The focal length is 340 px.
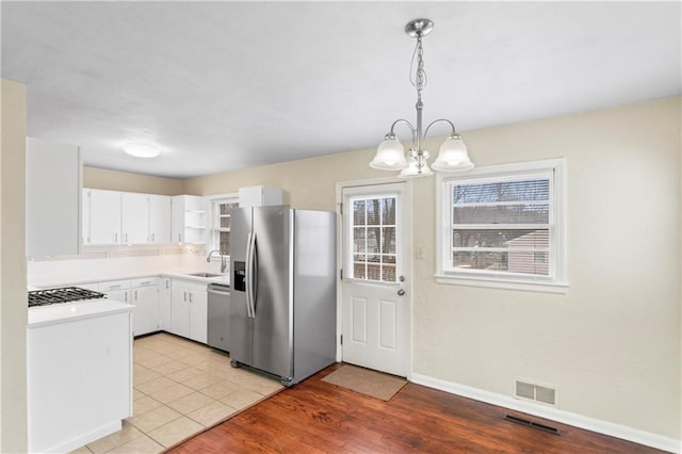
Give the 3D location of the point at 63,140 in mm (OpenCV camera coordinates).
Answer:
(-2768, -866, 3367)

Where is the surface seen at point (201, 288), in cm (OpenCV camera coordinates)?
(-187, 82, 454)

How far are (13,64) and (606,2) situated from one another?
9.54 feet

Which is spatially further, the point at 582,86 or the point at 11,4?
the point at 582,86

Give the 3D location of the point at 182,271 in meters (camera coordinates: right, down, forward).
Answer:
(-2.56, 0.71, 5.46)

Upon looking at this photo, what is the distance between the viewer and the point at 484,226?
10.1ft

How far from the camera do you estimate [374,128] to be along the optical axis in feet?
9.86

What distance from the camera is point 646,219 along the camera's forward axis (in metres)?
2.40

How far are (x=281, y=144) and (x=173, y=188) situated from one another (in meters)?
3.31

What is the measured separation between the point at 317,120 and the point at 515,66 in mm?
1494

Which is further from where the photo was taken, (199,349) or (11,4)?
(199,349)

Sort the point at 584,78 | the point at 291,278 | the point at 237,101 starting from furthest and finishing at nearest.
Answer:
the point at 291,278 → the point at 237,101 → the point at 584,78

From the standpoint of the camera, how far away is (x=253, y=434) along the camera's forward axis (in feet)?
8.27

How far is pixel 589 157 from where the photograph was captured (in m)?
2.59

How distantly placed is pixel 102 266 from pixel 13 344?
133 inches

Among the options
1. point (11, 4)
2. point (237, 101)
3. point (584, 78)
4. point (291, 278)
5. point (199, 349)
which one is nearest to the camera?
point (11, 4)

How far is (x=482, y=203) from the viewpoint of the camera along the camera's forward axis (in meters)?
3.10

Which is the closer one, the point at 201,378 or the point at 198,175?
the point at 201,378

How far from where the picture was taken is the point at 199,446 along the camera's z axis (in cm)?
237

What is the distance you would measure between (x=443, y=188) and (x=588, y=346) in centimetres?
172

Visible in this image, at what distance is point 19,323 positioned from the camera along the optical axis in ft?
6.49

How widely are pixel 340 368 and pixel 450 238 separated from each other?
74.2 inches

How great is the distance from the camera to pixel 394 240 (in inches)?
142
